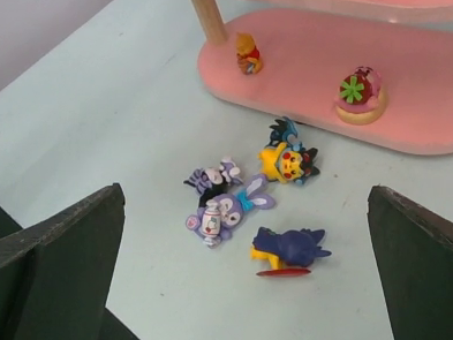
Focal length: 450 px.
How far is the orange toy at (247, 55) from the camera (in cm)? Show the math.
True size ≈ 5.0 cm
Edge pixels: (242, 33), (252, 73)
Size in pixels = √((252 − 242)² + (73 − 33)²) = 41 px
Depth = focal length × true size / size in pixels = 450 × 5.0 / 41 = 54.9 cm
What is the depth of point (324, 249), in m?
0.43
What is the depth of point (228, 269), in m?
0.45
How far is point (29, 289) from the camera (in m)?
0.09
